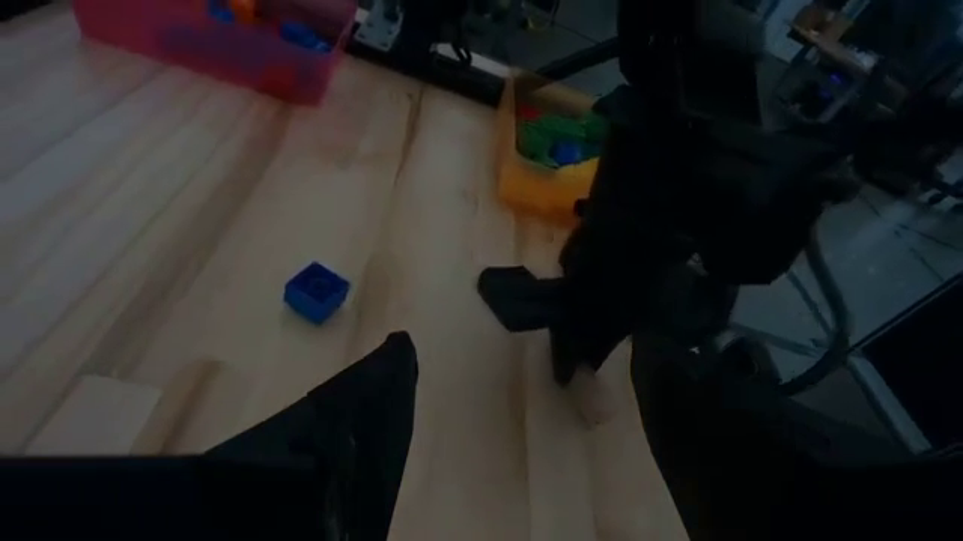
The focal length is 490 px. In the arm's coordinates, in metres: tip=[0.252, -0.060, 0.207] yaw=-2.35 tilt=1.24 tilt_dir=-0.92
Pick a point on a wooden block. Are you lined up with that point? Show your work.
Wooden block: pixel (95, 426)
Where the gripper would land if lowered vertically: below the image
Offset right in the image ~ -0.149 m
Offset up in the image ~ 0.072 m
Image right, in the arm's axes = (cos(yaw), sin(yaw)) = (cos(-2.35), sin(-2.35)) = (-0.703, -0.711)
Image up, in the arm's axes = (-sin(yaw), cos(yaw)) = (0.711, -0.703)
Move = offset right * image right + offset up * image up = -0.149 * (-0.703, -0.711) + 0.072 * (0.711, -0.703) = (0.156, 0.055) m
Target = tip + move = (0.252, -0.060) + (0.156, 0.055) = (0.408, -0.005) m
Distance to move = sqrt(0.156**2 + 0.055**2) = 0.165 m
Lined up (within 0.02 m)? 0.165 >= 0.02, so no
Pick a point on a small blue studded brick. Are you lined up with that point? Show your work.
Small blue studded brick: pixel (316, 290)
Where the gripper would land if lowered vertically: below the image
Offset right in the image ~ -0.067 m
Offset up in the image ~ 0.186 m
Image right, in the arm's axes = (cos(yaw), sin(yaw)) = (cos(-2.35), sin(-2.35)) = (-0.703, -0.711)
Image up, in the arm's axes = (-sin(yaw), cos(yaw)) = (0.711, -0.703)
Move = offset right * image right + offset up * image up = -0.067 * (-0.703, -0.711) + 0.186 * (0.711, -0.703) = (0.179, -0.083) m
Target = tip + move = (0.252, -0.060) + (0.179, -0.083) = (0.431, -0.143) m
Distance to move = sqrt(0.179**2 + (-0.083)**2) = 0.197 m
Lined up (within 0.02 m)? 0.197 >= 0.02, so no
